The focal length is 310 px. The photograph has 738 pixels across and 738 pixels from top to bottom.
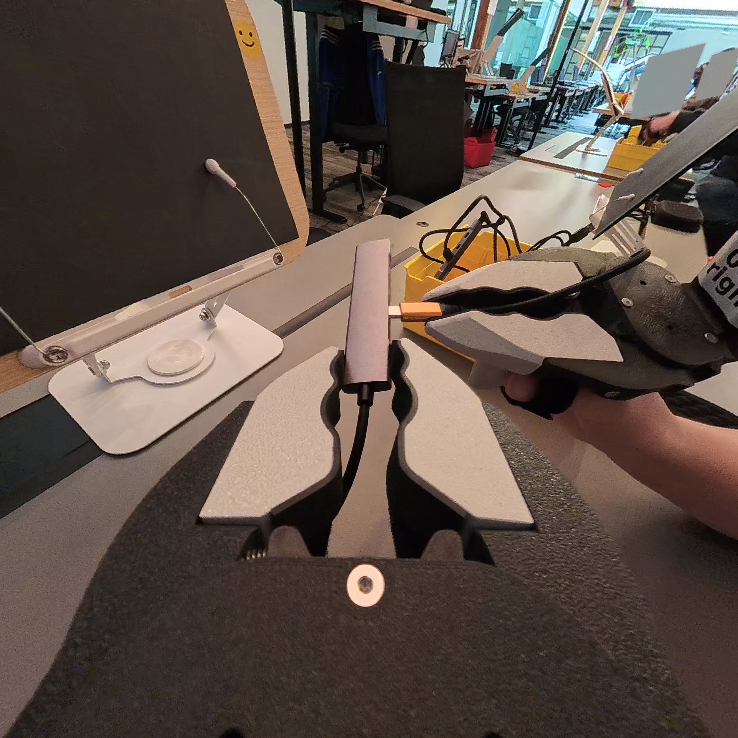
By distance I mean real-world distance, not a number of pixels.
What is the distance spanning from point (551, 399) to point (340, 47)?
3.238 meters

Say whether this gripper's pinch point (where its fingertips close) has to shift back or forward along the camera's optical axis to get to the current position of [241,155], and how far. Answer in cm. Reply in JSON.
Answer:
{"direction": "forward", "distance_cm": 14.0}

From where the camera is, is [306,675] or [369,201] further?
[369,201]

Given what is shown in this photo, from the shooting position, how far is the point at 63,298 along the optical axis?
206 millimetres

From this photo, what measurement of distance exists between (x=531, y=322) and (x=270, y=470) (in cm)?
13.8

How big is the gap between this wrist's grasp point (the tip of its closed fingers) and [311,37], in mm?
2654

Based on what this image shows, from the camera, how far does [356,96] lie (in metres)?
2.482

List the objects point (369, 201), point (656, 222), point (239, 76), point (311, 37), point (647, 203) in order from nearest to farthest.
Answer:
point (239, 76), point (656, 222), point (647, 203), point (311, 37), point (369, 201)

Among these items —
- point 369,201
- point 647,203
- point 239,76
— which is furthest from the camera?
point 369,201

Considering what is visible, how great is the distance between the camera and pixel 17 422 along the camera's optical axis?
314 millimetres

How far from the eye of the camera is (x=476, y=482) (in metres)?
0.071

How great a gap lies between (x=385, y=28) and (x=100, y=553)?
2754 mm

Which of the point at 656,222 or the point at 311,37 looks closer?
the point at 656,222

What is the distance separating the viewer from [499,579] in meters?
0.050

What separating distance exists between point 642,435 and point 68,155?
0.402 m

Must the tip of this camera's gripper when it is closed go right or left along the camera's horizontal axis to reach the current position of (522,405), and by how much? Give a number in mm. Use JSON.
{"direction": "right", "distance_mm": 89}

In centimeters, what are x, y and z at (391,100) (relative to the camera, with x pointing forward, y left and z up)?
(113.4, -8.2, 98.3)

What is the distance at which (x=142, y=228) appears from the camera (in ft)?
0.769

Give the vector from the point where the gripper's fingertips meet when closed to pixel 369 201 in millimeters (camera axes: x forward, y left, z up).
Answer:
(2718, -6, 1538)

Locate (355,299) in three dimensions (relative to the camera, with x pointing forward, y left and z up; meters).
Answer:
(0.162, 0.007, 0.036)

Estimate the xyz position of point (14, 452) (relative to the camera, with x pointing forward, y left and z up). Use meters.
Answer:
(0.292, 0.335, -0.079)

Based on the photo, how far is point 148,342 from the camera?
0.403 m

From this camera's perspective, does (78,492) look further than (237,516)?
Yes

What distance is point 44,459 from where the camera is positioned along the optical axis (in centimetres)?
29.1

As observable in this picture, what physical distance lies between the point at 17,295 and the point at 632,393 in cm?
34.7

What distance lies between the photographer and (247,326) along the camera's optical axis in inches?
17.53

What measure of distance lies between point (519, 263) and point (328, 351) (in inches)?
4.85
